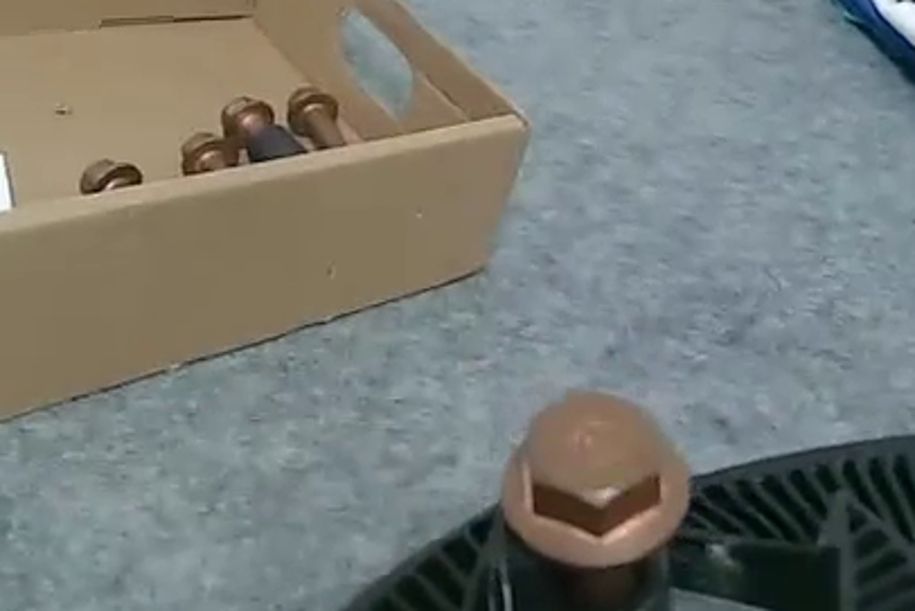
One statement says the copper-coloured hex-head bolt at (x=598, y=483) is right of the image centre; another says it is left. Which should be accepted, the second or the first? Format: JSON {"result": "the first"}
From the camera's own point of view, is the copper-coloured hex-head bolt at (x=598, y=483) toward its left or right? Format: JSON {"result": "right"}
If a loop walks image rows from top to bottom, which of the copper-coloured hex-head bolt at (x=598, y=483) or the copper bolt at (x=208, y=149) does it hit last? Format: JSON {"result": "the copper-coloured hex-head bolt"}
If the photo is trimmed a little at a time from the bottom, which of the copper bolt at (x=208, y=149) or the copper-coloured hex-head bolt at (x=598, y=483) gets cut off first? Format: JSON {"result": "the copper-coloured hex-head bolt"}
